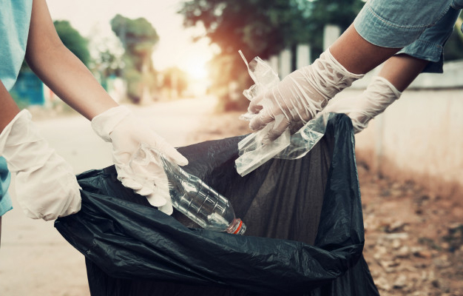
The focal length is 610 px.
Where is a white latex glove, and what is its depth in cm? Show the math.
Location: (299, 95)
Endpoints: (251, 128), (342, 67)
Size in the image = sqrt((342 - 251)**2 + (128 - 67)**2) = 110 px
Real size ~ 17.1 cm
Distance = focal length * real size / size in the image = 610 * 17.1 / 110 = 94.8 cm
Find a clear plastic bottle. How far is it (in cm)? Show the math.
Location: (191, 194)
Endpoints: (138, 152), (242, 233)
Size in the image = sqrt((242 - 138)**2 + (233 - 152)**2) = 132 px
Real size ~ 22.2 cm
Distance = focal length * real size / size in the image = 610 * 22.2 / 132 = 102.6 cm
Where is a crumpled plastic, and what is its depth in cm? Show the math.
Location: (285, 140)
Endpoints: (257, 58), (279, 157)
Size in the image = sqrt((279 - 257)**2 + (157 - 58)**2) = 101 px
Real size ~ 16.9 cm
Distance = focal length * real size / size in the image = 610 * 16.9 / 101 = 102.1 cm
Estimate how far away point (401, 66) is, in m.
1.084
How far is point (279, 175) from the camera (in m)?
1.033
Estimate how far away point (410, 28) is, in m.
0.878
